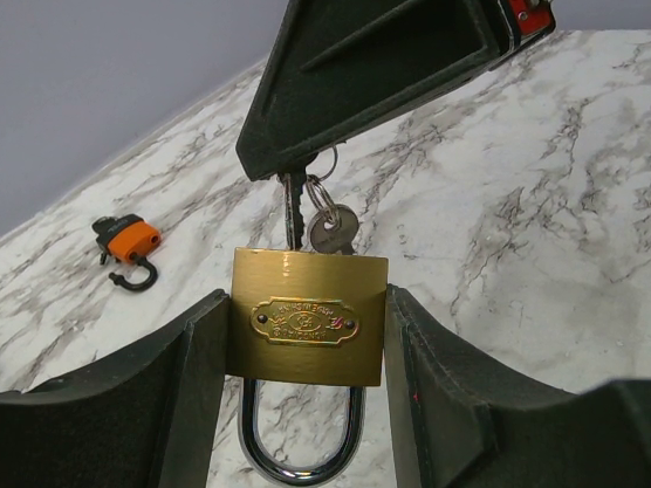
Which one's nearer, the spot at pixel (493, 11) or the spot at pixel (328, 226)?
That's the spot at pixel (493, 11).
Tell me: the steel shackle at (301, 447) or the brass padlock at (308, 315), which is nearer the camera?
The brass padlock is the nearer one.
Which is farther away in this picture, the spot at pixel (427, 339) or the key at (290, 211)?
The key at (290, 211) sits farther back.
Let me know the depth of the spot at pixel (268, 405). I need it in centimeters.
Roughly 29 centimeters.
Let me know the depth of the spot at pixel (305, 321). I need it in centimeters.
14 centimeters, roughly.
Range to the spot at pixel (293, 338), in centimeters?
14 centimeters, roughly.
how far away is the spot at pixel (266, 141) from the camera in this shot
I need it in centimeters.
Close to 14 centimeters.
